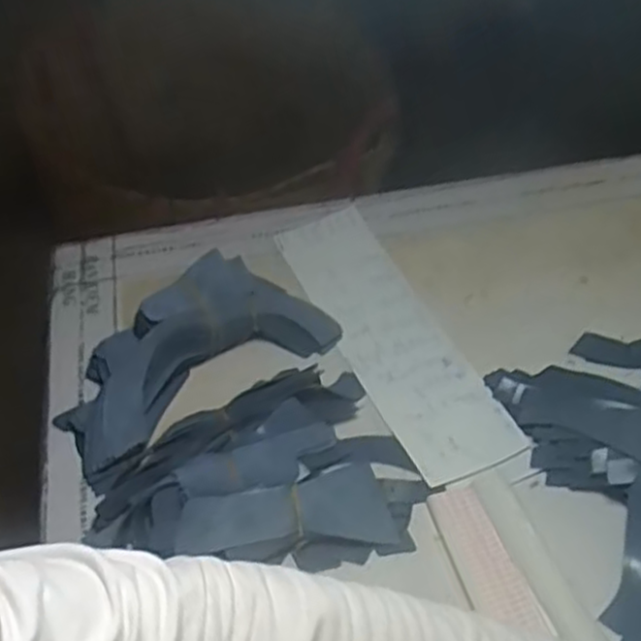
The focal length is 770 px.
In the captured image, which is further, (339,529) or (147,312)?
(147,312)

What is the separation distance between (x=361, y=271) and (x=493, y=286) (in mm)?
122

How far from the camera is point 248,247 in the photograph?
0.760m

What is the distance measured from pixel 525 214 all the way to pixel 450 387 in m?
0.232

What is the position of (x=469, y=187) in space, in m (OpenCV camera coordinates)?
(0.154, -0.136, 0.809)

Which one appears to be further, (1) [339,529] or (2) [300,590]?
(1) [339,529]

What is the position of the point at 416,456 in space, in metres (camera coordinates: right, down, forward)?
(0.075, 0.106, 0.589)

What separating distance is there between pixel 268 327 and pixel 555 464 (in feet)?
0.850

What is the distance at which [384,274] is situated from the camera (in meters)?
0.726

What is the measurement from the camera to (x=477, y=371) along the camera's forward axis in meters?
0.643

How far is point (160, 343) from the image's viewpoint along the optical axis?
603mm

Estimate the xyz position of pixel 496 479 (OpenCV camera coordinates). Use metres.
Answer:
(0.134, 0.120, 0.572)

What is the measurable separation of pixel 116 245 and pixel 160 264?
0.046 meters

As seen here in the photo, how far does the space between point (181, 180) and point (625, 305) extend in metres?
1.337

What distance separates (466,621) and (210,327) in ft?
1.144

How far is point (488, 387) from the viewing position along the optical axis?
631mm

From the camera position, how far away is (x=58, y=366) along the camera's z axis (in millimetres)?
654

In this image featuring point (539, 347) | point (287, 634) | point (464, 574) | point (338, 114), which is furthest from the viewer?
point (338, 114)

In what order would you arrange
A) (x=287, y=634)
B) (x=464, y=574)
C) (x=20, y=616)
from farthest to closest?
(x=464, y=574), (x=287, y=634), (x=20, y=616)

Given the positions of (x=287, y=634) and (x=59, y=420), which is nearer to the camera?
(x=287, y=634)

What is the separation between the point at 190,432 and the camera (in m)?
0.565

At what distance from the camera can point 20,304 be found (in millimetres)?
1917

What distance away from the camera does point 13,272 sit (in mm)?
1864
